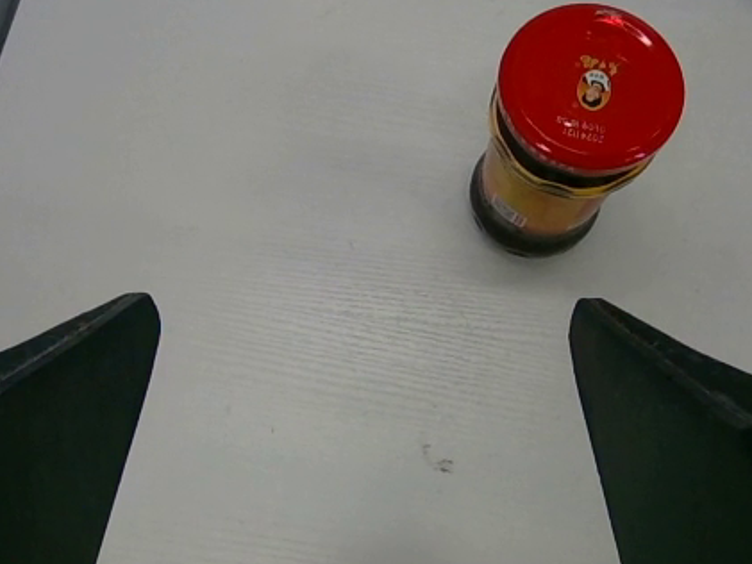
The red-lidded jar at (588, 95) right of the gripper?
Yes.

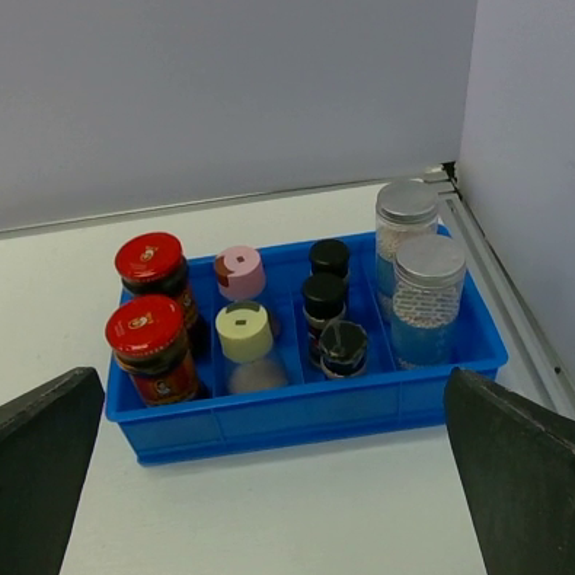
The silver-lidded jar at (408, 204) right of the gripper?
Yes.

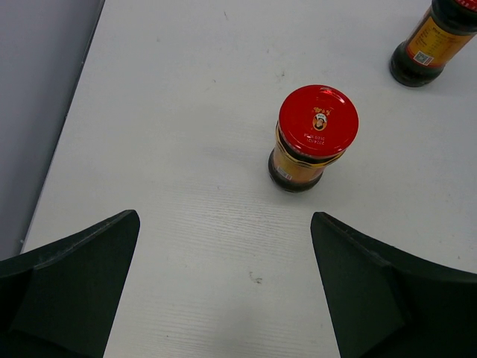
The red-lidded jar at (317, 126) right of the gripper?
Yes.

